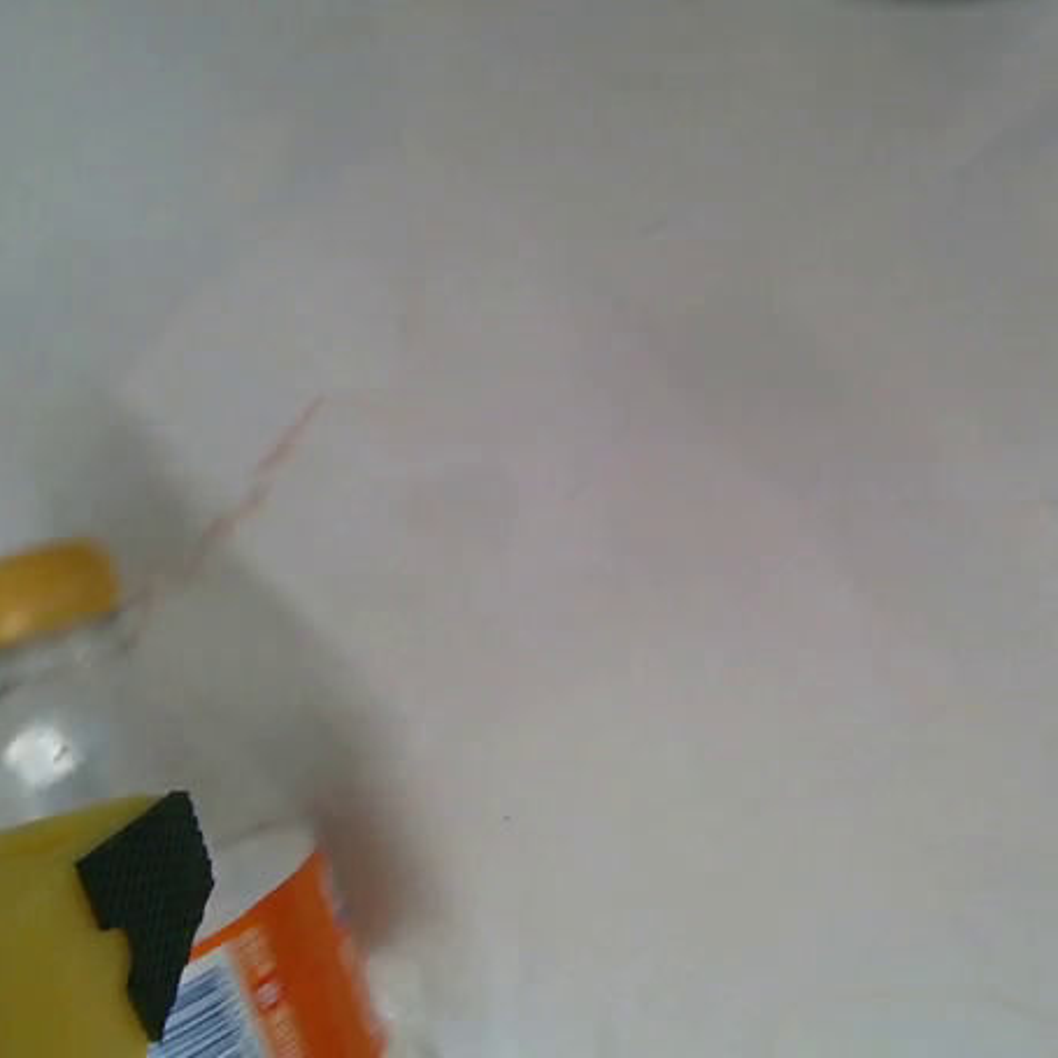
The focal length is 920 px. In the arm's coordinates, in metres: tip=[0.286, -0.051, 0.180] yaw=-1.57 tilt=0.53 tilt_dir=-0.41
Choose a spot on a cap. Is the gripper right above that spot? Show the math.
Cap: pixel (29, 594)
Spot straight below the gripper: (510, 649)
Error right in the picture: about -0.108 m
Error up in the picture: about 0.020 m
Picture right, in the arm's axes = (cos(yaw), sin(yaw)) = (cos(-1.57), sin(-1.57)) = (0.001, -1.000)
Picture up, in the arm's axes = (-sin(yaw), cos(yaw)) = (1.000, 0.001)
Move = error right * picture right + error up * picture up = -0.108 * (0.001, -1.000) + 0.020 * (1.000, 0.001) = (0.020, 0.108) m
Goal = tip + move = (0.286, -0.051) + (0.020, 0.108) = (0.306, 0.057) m
Length of the move = sqrt(0.020^2 + 0.108^2) = 0.110 m
Lined up (within 0.02 m)? 0.110 >= 0.02, so no
